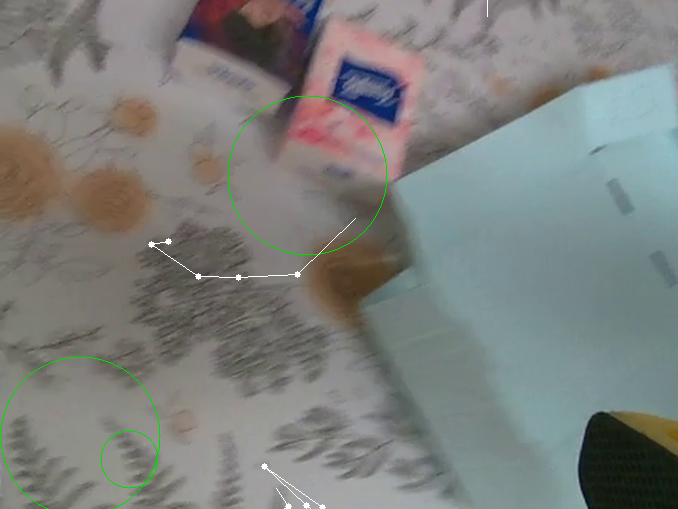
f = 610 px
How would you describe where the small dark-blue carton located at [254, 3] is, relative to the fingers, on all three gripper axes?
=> Left 1.1 cm, up 4.3 cm and forward 21.0 cm.
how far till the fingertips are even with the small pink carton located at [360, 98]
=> Approx. 19.2 cm.
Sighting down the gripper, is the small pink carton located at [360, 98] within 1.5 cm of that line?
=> No.
